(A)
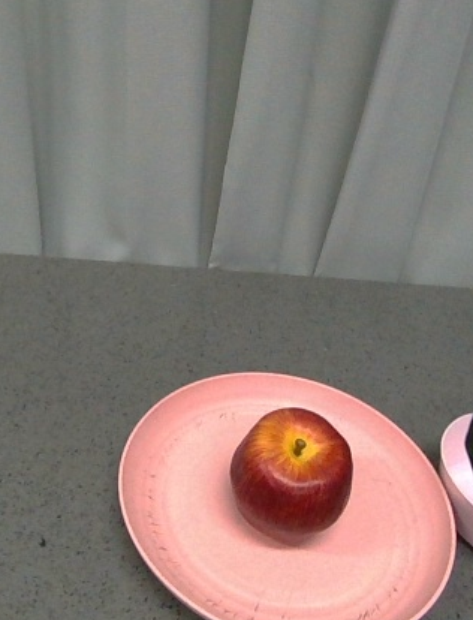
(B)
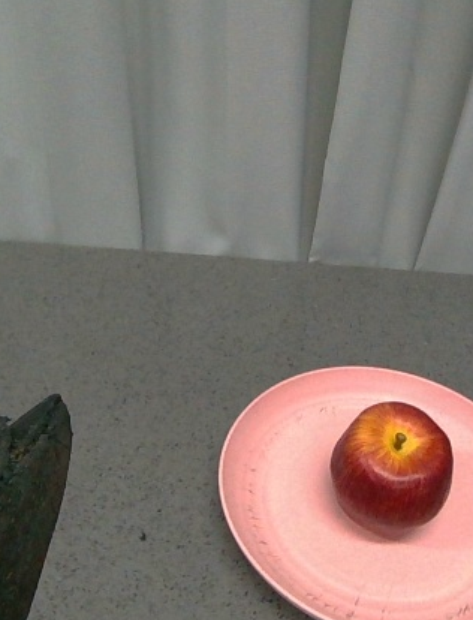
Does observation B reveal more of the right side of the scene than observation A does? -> no
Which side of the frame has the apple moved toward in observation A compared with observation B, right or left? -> left
